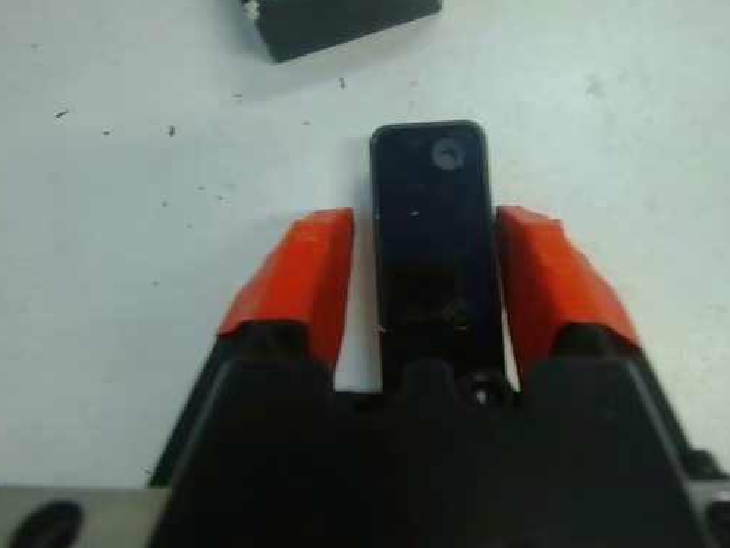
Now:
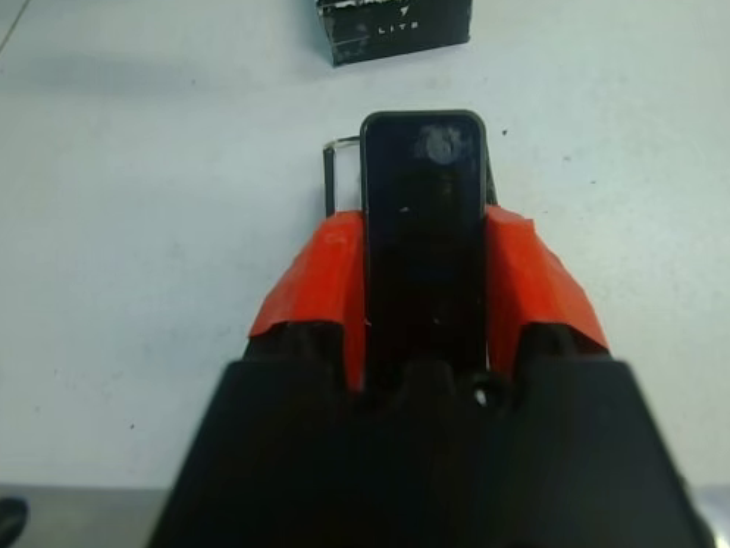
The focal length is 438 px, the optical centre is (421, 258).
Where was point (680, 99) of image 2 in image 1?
out of view
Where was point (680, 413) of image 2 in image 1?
out of view
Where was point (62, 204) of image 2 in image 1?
out of view
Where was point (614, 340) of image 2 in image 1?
out of view
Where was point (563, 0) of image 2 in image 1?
out of view
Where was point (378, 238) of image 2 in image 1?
moved
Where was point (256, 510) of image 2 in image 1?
on the gripper
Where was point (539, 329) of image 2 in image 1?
on the gripper
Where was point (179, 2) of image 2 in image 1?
out of view
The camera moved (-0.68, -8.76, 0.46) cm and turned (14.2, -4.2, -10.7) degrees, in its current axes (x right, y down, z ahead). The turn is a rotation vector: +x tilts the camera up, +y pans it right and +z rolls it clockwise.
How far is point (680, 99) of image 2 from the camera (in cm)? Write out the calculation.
In image 1: out of view, so can't triangulate
Depth by eye ≈ 16.3 cm
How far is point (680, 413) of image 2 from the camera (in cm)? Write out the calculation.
In image 1: out of view, so can't triangulate
Depth by eye ≈ 12.9 cm
